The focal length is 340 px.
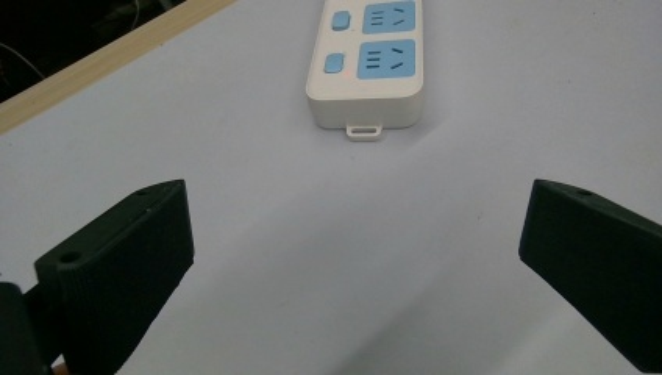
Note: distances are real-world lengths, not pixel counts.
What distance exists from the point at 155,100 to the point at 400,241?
22.7 centimetres

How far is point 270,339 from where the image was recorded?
0.536 ft

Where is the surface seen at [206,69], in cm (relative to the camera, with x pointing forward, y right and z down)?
(28.4, -10.5, -9.9)

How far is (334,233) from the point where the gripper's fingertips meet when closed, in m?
0.075

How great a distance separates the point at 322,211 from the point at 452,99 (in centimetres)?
11.2

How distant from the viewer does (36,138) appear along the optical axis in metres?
0.277

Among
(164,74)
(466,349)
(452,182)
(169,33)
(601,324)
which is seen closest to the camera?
(601,324)

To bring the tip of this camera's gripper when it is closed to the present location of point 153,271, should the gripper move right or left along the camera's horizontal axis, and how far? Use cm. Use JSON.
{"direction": "left", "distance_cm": 4.9}

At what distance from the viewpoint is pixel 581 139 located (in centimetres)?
18.8

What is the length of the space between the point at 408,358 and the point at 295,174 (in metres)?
0.118

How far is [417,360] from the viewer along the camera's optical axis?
0.486ft

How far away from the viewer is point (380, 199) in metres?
0.192

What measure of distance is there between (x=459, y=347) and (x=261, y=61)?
24.3cm

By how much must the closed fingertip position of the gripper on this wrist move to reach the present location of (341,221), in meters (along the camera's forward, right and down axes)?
(0.075, -0.004, 0.011)

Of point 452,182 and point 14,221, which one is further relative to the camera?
point 14,221

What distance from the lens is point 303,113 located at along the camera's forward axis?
23.7cm

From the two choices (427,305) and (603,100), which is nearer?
(427,305)

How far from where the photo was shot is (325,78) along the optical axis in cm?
20.9

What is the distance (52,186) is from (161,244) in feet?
0.769

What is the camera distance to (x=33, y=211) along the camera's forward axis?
0.771 feet

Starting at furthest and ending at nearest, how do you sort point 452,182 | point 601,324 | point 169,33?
point 169,33
point 452,182
point 601,324

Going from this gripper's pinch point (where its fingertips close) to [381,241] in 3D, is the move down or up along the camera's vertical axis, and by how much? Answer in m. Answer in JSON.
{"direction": "down", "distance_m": 0.021}

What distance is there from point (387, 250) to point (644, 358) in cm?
11.4

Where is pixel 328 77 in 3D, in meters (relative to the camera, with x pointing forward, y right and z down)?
(0.210, -0.002, -0.068)

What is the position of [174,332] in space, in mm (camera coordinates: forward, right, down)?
(174, -81, 74)

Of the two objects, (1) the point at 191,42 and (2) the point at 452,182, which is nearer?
(2) the point at 452,182

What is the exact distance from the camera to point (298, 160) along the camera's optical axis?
21.6 centimetres
